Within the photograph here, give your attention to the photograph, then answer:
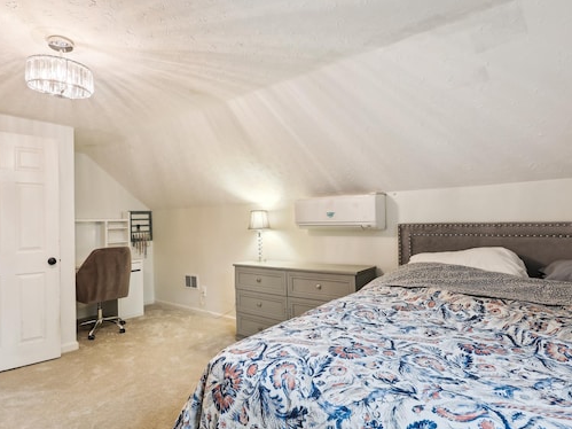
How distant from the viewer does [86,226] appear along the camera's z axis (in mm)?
4440

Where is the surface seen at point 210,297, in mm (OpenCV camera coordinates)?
(-969, 1056, 4535)

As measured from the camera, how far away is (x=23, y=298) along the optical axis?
9.60ft

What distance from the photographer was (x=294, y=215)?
378cm

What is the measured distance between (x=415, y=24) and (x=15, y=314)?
3542 millimetres

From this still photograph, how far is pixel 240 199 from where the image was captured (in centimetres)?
416

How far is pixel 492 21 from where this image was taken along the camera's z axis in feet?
6.00

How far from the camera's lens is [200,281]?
465cm

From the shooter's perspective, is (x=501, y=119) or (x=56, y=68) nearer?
(x=56, y=68)

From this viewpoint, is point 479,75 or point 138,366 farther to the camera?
point 138,366

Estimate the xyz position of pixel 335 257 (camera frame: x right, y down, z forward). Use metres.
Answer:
(0.47, 0.42, 3.58)

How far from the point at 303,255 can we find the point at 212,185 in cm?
129

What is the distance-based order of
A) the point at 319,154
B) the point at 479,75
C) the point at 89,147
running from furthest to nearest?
1. the point at 89,147
2. the point at 319,154
3. the point at 479,75

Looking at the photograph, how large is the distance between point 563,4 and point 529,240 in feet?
4.98

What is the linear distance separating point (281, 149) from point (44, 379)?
2.63 meters

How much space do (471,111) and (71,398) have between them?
3.21 meters

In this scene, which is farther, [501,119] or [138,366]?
[138,366]

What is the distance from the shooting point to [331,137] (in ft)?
9.54

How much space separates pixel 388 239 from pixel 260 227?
129cm

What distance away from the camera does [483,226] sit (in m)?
2.82

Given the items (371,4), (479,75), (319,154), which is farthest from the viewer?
(319,154)

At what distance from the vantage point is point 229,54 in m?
2.09

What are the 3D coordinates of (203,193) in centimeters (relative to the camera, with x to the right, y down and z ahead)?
(-100, -25, 432)
